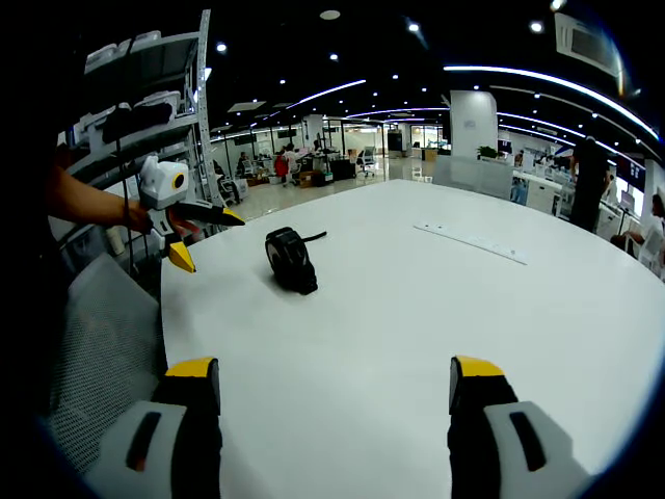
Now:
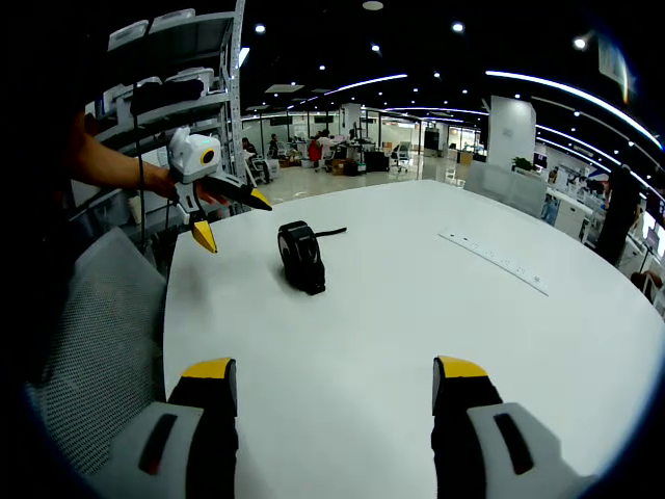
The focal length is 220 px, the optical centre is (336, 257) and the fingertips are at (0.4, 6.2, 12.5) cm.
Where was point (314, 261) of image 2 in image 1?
[303, 263]
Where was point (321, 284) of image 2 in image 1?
[313, 284]
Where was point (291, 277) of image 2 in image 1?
[283, 280]
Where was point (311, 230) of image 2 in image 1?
[297, 234]
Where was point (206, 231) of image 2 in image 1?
[184, 252]
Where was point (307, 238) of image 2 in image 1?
[294, 241]
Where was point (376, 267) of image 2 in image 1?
[362, 263]
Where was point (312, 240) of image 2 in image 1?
[300, 243]
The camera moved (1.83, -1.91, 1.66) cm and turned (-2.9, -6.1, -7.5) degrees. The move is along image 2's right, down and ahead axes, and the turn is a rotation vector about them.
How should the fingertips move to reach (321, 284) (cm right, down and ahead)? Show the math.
Match in image 1: (313, 284)
Lens distortion: small
With the camera's turn undone = (313, 284) rotated by (2.9, 6.1, 7.5) degrees = (334, 271)
Disparity in x = 334 - 321 = 13 px
Pixels from centre = 334 - 336 = -2 px
Depth = (focal length * move right - pixels from centre * move ahead) / disparity = (220 * 1.83 - (-2) * 1.66) / 13 = (402.6 - (-3.32)) / 13 = 405.92 / 13 = 31.2 cm
Right of the camera ~ -2.1 cm
Down from the camera ~ 4.0 cm
From the fingertips = (right, down, depth) - fingertips = (-2.1, 4.0, 31.2) - (0.4, 6.2, 12.5) = (-2.5, -2.2, 18.7) cm
Between the fingers? no
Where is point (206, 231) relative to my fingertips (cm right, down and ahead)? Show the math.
Match in image 1: (184, 252)
Lens distortion: too large to triangulate
Depth ~ 28.1 cm
Right of the camera ~ -19.1 cm
Down from the camera ~ -3.8 cm
From the fingertips = (right, down, depth) - fingertips = (-19.1, -3.8, 28.1) - (0.4, 6.2, 12.5) = (-19.5, -10.0, 15.6) cm
Between the fingers? no
